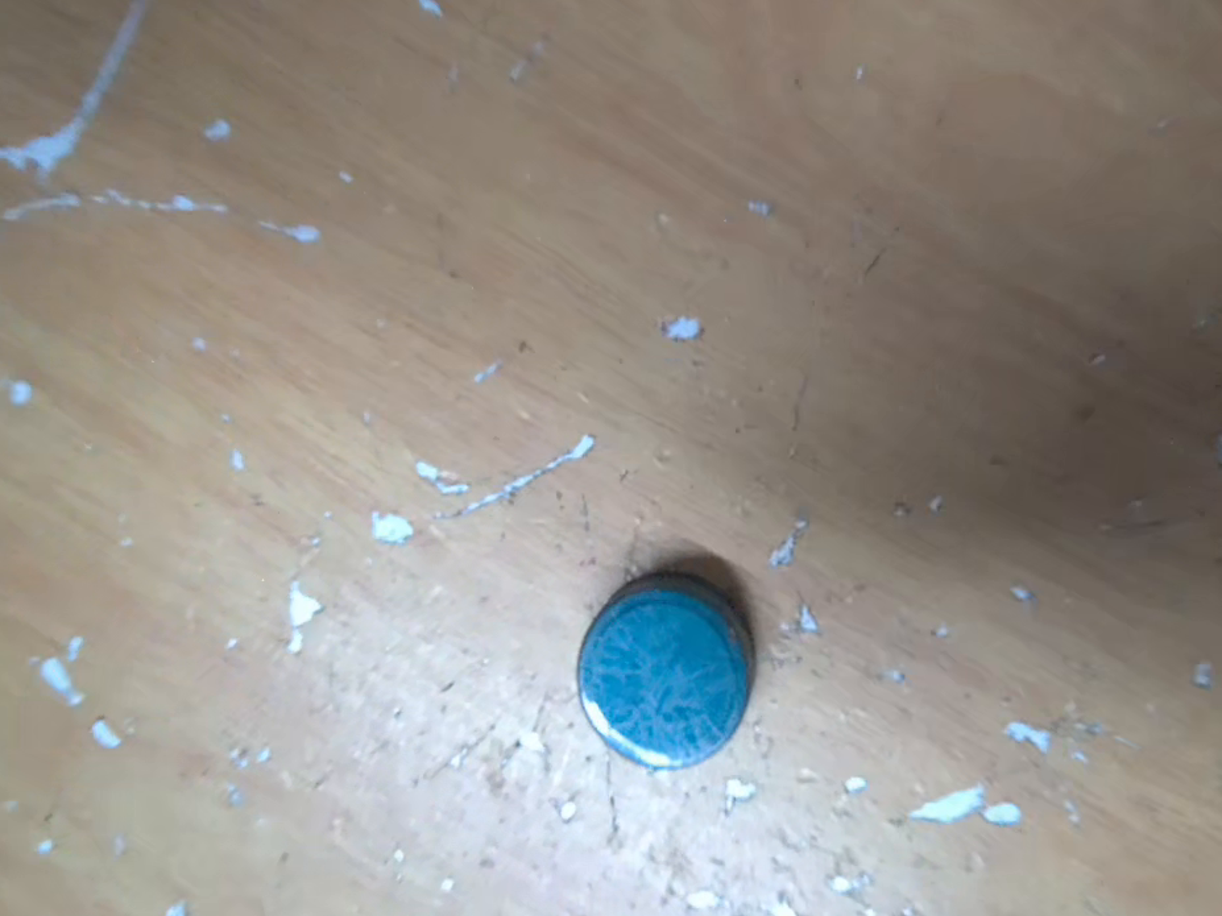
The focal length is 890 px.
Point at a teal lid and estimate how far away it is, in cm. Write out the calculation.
Location: (665, 674)
Edge pixels: (590, 626), (748, 708)
Size in pixels = √((748 − 590)² + (708 − 626)²) = 178 px
Actual size ≈ 3.2 cm
Distance from the camera = focal length × actual size / size in pixels = 890 × 3.2 / 178 = 16.0 cm
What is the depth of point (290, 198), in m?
0.173
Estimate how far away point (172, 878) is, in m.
0.193
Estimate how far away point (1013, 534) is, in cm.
16.5
